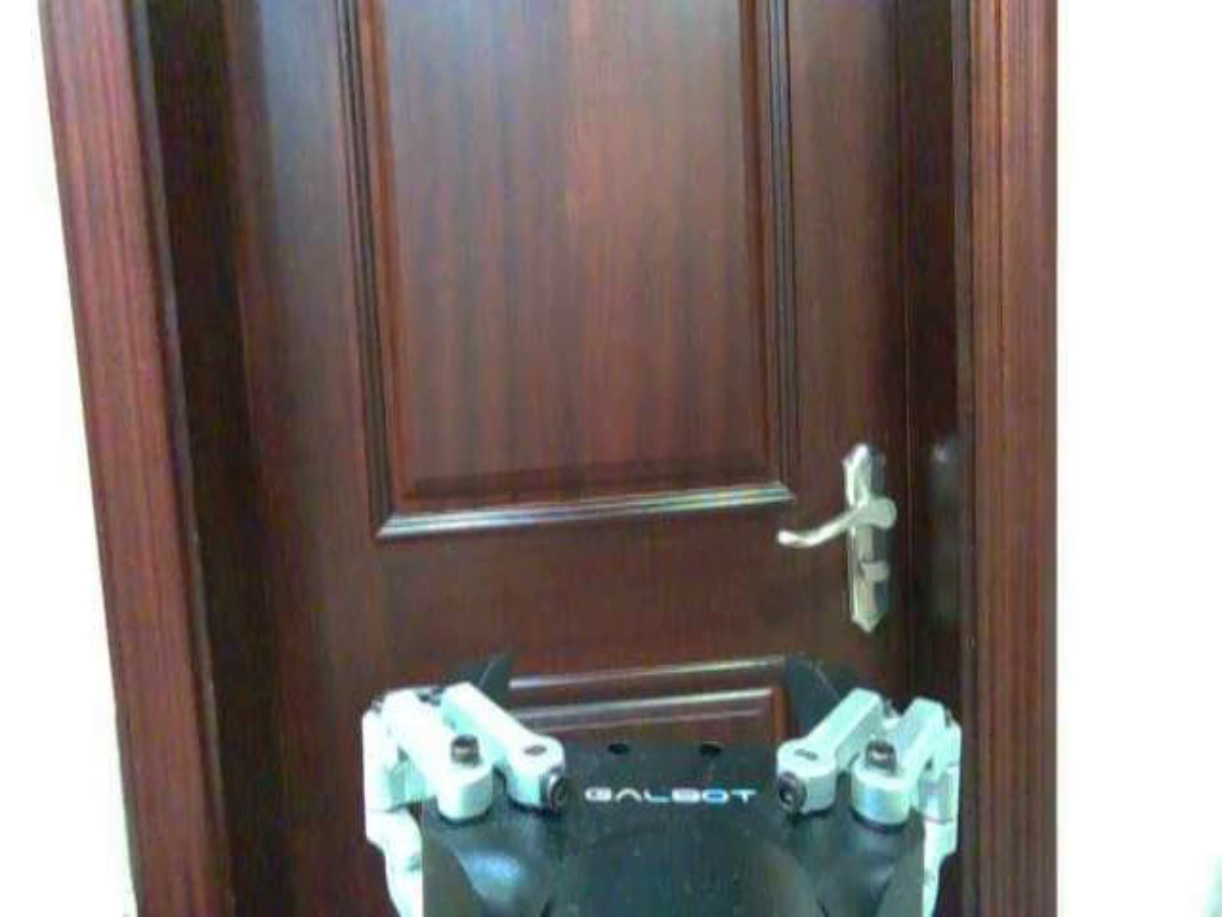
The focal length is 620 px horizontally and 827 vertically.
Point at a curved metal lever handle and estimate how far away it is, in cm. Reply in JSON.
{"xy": [875, 514], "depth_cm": 59.5}
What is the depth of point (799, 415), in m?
0.64
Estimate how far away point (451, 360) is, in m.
0.63
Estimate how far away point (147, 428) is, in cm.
52.6
